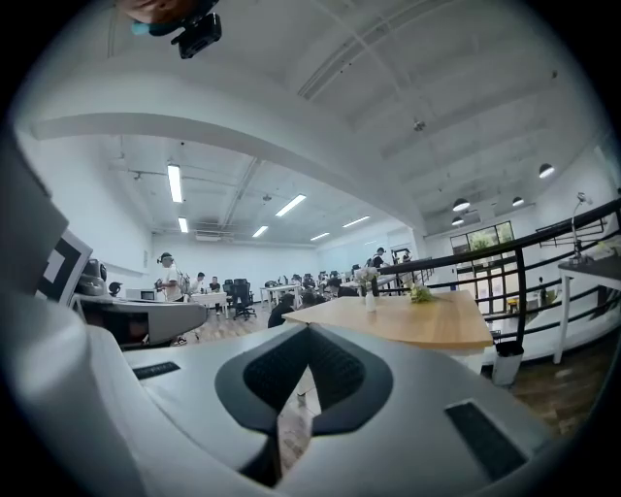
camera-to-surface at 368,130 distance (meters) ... 2.20
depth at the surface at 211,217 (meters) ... 4.40
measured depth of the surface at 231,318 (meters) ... 3.42
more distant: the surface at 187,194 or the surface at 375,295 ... surface at 187,194
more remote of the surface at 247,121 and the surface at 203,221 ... surface at 203,221
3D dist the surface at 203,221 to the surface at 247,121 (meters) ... 4.92
